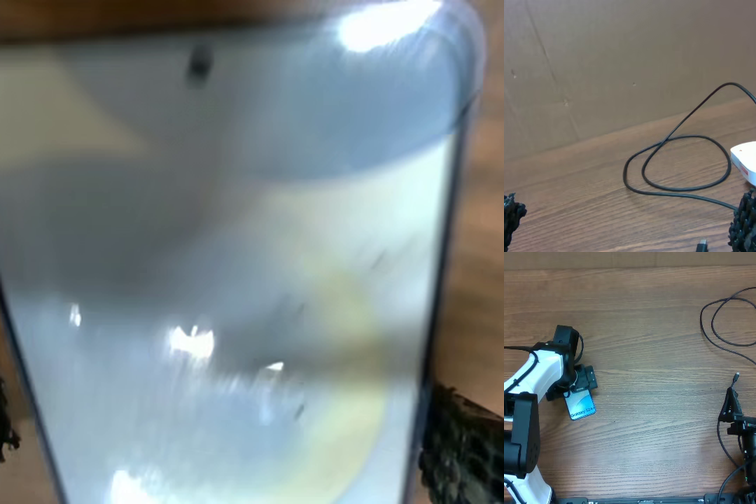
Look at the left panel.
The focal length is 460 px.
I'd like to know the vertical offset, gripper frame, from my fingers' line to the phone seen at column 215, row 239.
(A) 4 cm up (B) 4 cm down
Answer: A
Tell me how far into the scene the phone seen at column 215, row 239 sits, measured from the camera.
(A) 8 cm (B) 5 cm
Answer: A
